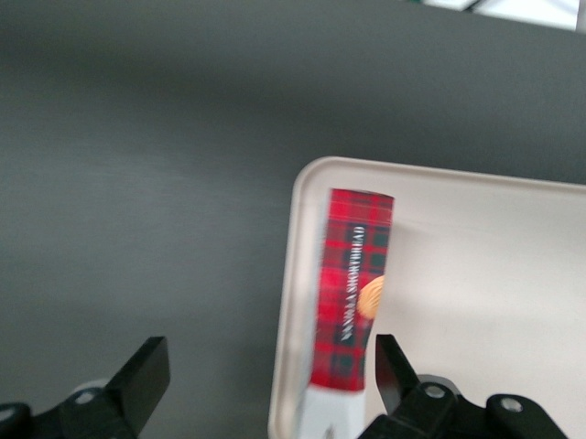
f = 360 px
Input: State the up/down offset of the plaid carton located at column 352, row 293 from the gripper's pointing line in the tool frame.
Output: up by 0.4 cm
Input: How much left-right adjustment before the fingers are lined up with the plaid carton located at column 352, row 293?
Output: right by 4.6 cm
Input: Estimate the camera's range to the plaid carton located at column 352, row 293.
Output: 20.8 cm
